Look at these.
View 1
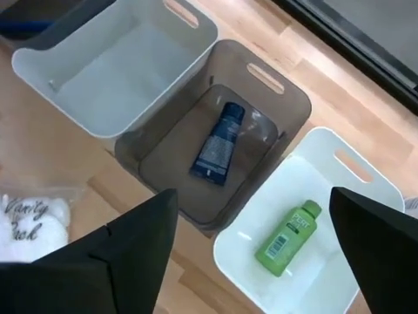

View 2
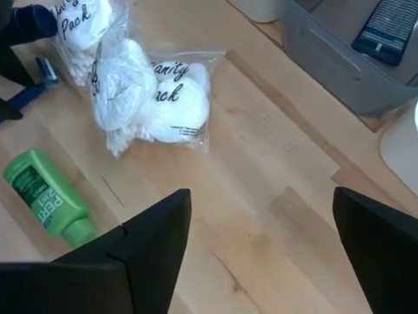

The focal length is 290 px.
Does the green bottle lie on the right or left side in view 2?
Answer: left
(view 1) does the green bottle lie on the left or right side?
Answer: right
